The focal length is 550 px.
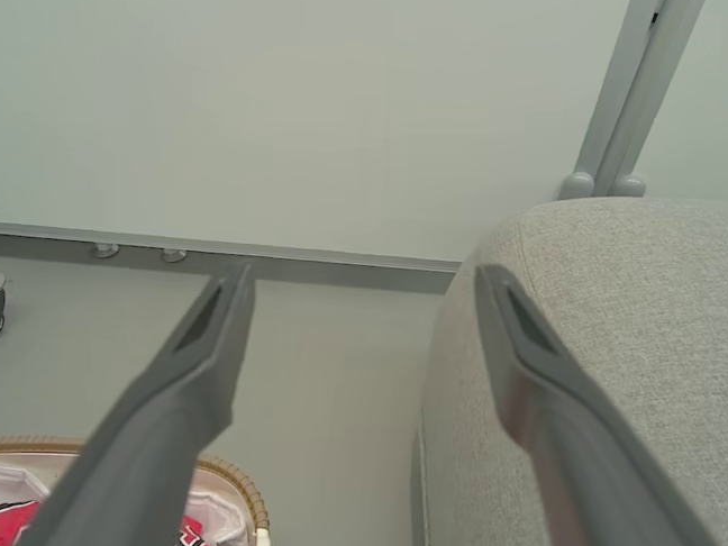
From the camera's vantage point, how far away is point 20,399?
2.074 ft

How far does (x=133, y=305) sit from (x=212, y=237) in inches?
5.80

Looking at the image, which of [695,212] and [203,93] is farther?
[203,93]

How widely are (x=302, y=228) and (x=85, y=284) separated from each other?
33.3cm

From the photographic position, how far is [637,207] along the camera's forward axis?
1.359 ft

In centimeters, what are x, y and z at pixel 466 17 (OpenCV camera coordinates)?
(11.2, -27.8, 58.2)

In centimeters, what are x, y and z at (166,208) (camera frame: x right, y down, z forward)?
(-26.9, -8.8, 73.9)

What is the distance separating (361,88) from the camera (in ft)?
2.070

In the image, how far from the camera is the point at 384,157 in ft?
2.249

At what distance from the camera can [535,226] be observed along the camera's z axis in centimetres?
41.4

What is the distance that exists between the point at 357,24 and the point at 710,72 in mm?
401

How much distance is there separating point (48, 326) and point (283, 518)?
41.7 cm

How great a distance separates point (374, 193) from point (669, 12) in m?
0.387

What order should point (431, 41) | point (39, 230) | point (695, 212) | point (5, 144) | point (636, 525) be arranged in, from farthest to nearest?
point (39, 230), point (5, 144), point (431, 41), point (695, 212), point (636, 525)

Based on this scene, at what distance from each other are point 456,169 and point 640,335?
423 mm

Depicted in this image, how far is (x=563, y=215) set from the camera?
1.356ft

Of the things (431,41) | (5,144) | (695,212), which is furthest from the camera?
(5,144)

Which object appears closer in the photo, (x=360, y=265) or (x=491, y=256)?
(x=491, y=256)

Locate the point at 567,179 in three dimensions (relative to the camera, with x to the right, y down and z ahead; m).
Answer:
(0.257, -0.118, 0.694)

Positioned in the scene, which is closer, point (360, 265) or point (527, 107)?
point (527, 107)

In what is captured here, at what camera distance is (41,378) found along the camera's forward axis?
657 millimetres

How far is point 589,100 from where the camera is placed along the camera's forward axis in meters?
0.635

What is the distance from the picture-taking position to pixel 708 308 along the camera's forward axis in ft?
1.027
